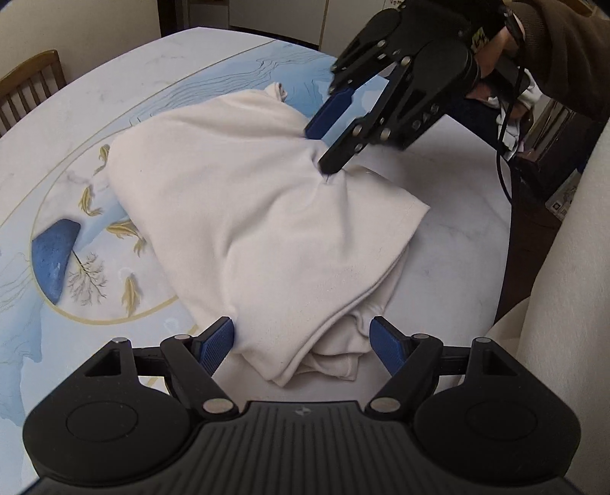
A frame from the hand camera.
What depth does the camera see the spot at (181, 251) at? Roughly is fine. Seen from the camera, the spot at (181, 251) lies at a depth of 16 cm.
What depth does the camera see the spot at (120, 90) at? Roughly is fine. Seen from the camera, the spot at (120, 90) lies at a depth of 32 cm.
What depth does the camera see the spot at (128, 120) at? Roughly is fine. Seen from the camera, the spot at (128, 120) lies at a depth of 29 cm.
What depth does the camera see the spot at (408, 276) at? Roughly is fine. Seen from the camera, the spot at (408, 276) lies at a depth of 22 cm.
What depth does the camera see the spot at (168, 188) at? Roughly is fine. Seen from the camera, the spot at (168, 188) lies at a depth of 17 cm.
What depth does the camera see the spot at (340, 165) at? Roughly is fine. Seen from the camera, the spot at (340, 165) lies at a depth of 19 cm.
